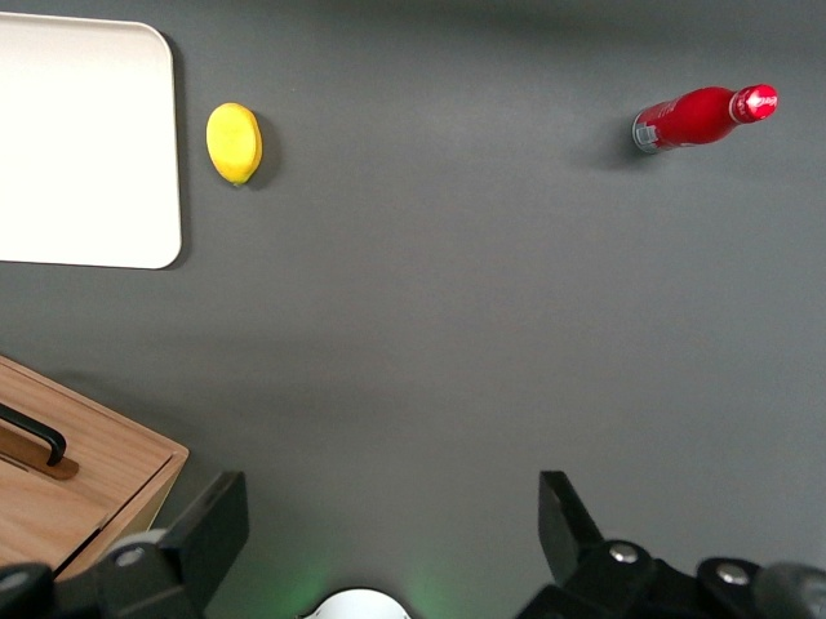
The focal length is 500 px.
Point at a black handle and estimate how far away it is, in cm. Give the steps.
Pixel: (32, 426)
Edges: (14, 410), (61, 457)
Span in pixels = √((61 - 14)² + (457 - 410)²) = 66 px
Actual span ≈ 6.6 cm
Depth = focal length · actual span / span in pixels = 500 · 6.6 / 66 = 50.0 cm
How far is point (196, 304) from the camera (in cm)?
61.4
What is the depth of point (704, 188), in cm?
60.3
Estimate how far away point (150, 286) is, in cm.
60.7
